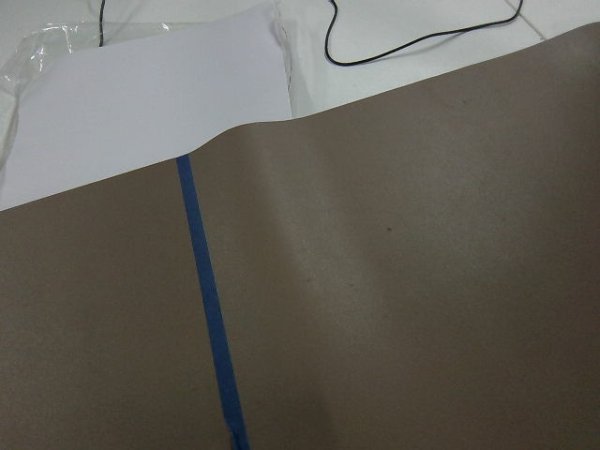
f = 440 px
Q1. Find the distance between the spot at pixel (212,41) and the camera. Give it in centimeters.
A1. I'd estimate 54.7 centimeters.

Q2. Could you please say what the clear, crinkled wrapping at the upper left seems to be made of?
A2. It seems to be made of thin, transparent plastic.

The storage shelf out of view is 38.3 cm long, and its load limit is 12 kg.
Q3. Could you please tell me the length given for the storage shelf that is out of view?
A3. The storage shelf is given as 38.3 cm long.

Q4. Tell me the distance from the camera to the spot at pixel (109,343). Give it in centimeters.
A4. Estimated at 26.4 centimeters.

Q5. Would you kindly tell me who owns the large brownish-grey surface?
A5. I can't tell from the photo

Q6. Which object lies further away from the lens, the white sheet seen at (142,104) or the spot at pixel (526,414)?
A6. That's the white sheet seen at (142,104).

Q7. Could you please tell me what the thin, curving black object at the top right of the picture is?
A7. A black cable or cord

Q8. Which is farther out, the spot at pixel (353,187) or the spot at pixel (79,368)?
A8. The spot at pixel (353,187) is more distant.

